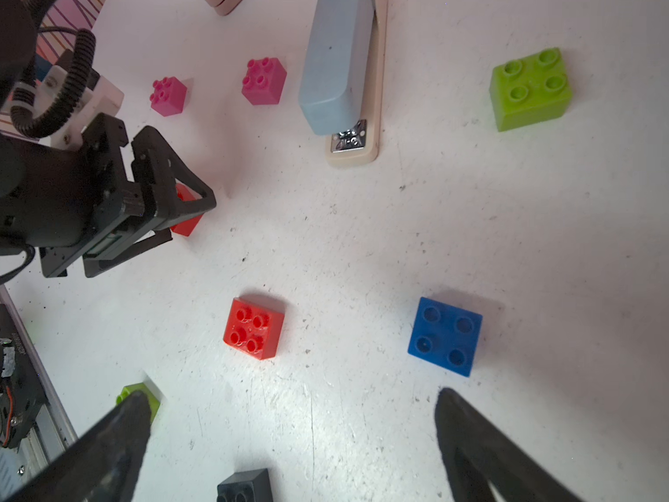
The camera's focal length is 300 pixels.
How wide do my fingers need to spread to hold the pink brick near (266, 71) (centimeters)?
3.6

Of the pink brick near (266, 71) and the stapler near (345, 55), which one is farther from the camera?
pink brick

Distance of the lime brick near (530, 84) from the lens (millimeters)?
172

